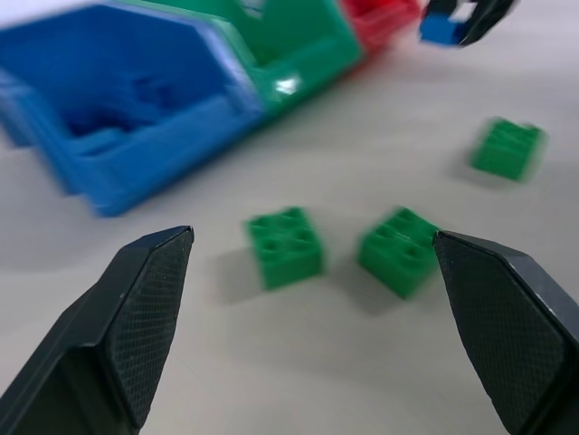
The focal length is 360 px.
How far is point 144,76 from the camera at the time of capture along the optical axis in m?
0.269

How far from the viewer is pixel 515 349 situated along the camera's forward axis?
68 millimetres

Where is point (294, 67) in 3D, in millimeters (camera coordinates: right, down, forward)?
(3, -106, 249)

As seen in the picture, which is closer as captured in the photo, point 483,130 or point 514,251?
point 514,251

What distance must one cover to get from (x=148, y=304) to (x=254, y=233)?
0.335 feet

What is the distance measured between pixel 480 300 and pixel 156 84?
0.262 metres

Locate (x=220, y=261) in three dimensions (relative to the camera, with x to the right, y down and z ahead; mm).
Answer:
(-36, 22, 184)

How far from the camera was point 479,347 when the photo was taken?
79mm

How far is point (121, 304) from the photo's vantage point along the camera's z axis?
6.2cm

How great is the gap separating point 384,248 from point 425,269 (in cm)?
1.9

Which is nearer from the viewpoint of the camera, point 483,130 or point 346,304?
point 346,304

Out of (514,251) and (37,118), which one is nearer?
(514,251)

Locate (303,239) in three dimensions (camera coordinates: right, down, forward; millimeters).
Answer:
(7, 10, 170)

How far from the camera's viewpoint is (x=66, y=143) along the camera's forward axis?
0.585 feet

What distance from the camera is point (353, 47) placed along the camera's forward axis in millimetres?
284

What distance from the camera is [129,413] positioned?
0.064m

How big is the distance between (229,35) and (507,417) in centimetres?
23.7

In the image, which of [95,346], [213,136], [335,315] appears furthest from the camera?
[213,136]

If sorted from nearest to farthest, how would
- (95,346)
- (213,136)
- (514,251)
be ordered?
1. (95,346)
2. (514,251)
3. (213,136)

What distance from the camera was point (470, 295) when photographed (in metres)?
0.083

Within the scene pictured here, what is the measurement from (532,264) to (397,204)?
0.432ft

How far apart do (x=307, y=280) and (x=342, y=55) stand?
0.196m

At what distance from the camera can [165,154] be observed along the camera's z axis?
0.196 m
